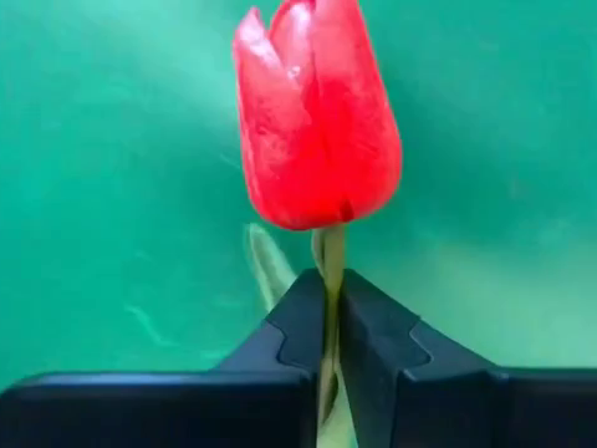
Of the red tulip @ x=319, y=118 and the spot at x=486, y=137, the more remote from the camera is the spot at x=486, y=137.
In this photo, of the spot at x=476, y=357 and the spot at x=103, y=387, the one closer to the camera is the spot at x=103, y=387.
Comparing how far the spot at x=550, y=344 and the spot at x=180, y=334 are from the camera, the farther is the spot at x=180, y=334.
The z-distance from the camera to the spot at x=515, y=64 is 11.8 centimeters.
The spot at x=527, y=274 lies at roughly 13.3 centimeters from the camera.
